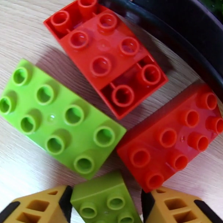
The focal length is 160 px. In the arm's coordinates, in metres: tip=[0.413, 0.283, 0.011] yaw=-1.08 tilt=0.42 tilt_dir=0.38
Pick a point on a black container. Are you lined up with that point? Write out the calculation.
Black container: pixel (187, 40)
Spot straight below the gripper: (107, 191)
Offset right in the image ≈ 0.032 m
Offset up in the image ≈ 0.083 m
Image right, in the arm's axes = (cos(yaw), sin(yaw)) = (cos(-1.08), sin(-1.08)) = (0.471, -0.882)
Image up, in the arm's axes = (-sin(yaw), cos(yaw)) = (0.882, 0.471)
Move = offset right × image right + offset up × image up = 0.032 × (0.471, -0.882) + 0.083 × (0.882, 0.471) = (0.088, 0.011) m
Target = tip + move = (0.413, 0.283) + (0.088, 0.011) = (0.501, 0.294) m
Distance to move = √(0.088² + 0.011²) = 0.089 m
Lined up (within 0.02 m)? 0.089 ≥ 0.02, so no
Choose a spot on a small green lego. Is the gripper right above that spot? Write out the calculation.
Small green lego: pixel (100, 190)
Spot straight below the gripper: (107, 191)
Offset right in the image ≈ -0.006 m
Offset up in the image ≈ 0.011 m
Image right, in the arm's axes = (cos(yaw), sin(yaw)) = (cos(-1.08), sin(-1.08)) = (0.471, -0.882)
Image up, in the arm's axes = (-sin(yaw), cos(yaw)) = (0.882, 0.471)
Move = offset right × image right + offset up × image up = -0.006 × (0.471, -0.882) + 0.011 × (0.882, 0.471) = (0.007, 0.010) m
Target = tip + move = (0.413, 0.283) + (0.007, 0.010) = (0.420, 0.293) m
Distance to move = √(0.007² + 0.010²) = 0.012 m
Lined up (within 0.02 m)? 0.012 < 0.02, so yes
